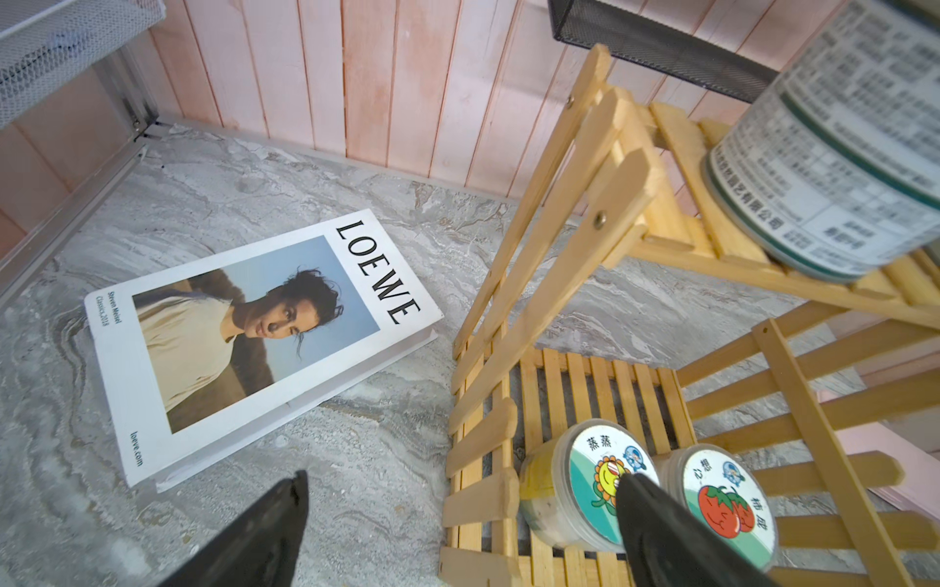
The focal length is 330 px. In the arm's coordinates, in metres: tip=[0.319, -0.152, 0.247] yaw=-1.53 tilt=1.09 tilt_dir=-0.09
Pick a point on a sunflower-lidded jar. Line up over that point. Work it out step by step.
Sunflower-lidded jar: pixel (569, 475)
Going straight down, the gripper lands at: (397, 523)
Gap right in the picture ≈ 0.109 m
Gap up in the picture ≈ 0.022 m
Picture right, in the arm's axes = (cos(yaw), sin(yaw)) = (cos(-1.53), sin(-1.53)) = (0.041, -0.999)
Picture up, in the arm's axes = (-sin(yaw), cos(yaw)) = (0.999, 0.041)
Move = gap right · picture right + gap up · picture up = 0.109 · (0.041, -0.999) + 0.022 · (0.999, 0.041) = (0.026, -0.108) m
Target = tip + move = (0.319, -0.152) + (0.026, -0.108) = (0.345, -0.260) m
Distance to move = √(0.026² + (-0.108)²) = 0.111 m
Lined up to begin with (within 0.02 m)? 0.111 ≥ 0.02, so no
